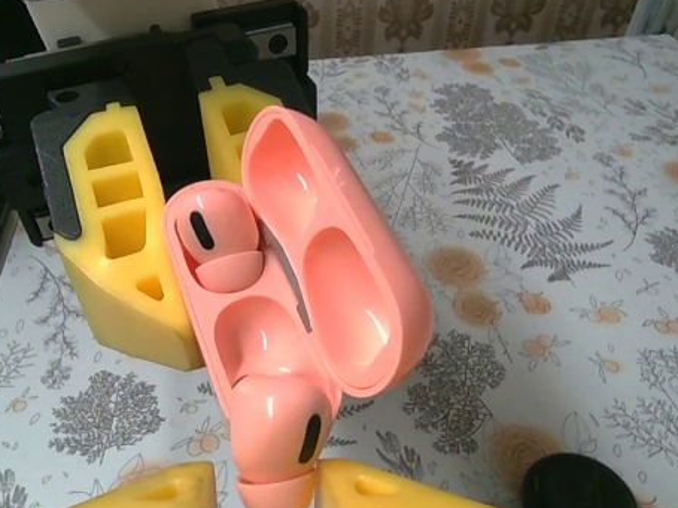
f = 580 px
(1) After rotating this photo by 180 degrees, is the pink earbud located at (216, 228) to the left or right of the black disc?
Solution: right
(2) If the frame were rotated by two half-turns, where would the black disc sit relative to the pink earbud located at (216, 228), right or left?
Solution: right
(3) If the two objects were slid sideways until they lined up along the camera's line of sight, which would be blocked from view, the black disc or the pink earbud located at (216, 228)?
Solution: the black disc
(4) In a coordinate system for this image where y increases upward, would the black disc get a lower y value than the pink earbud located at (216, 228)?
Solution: yes
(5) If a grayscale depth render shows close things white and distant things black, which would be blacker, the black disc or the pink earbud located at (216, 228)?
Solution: the black disc
